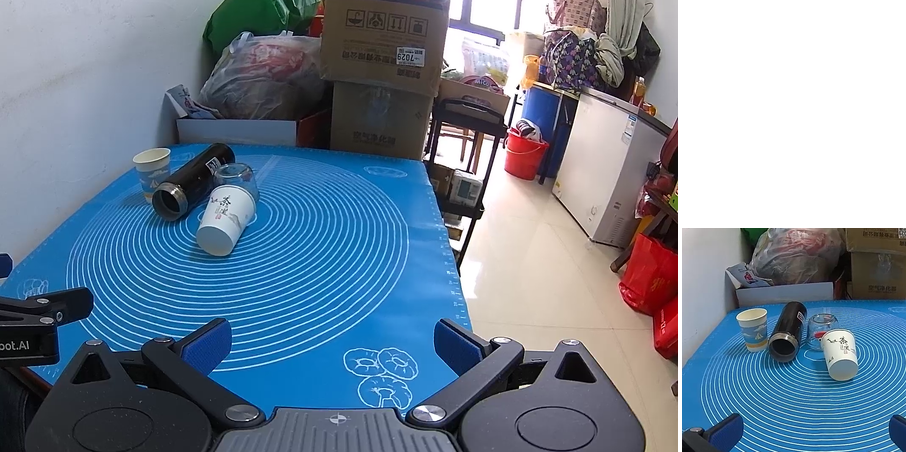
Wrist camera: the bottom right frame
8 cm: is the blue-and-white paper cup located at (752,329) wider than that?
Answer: no
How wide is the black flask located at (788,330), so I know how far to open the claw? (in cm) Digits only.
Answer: 6.2
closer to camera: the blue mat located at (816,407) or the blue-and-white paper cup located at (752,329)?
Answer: blue mat
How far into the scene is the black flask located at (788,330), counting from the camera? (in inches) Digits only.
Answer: 17.7
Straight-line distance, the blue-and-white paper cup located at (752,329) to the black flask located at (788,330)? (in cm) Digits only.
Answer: 8.6
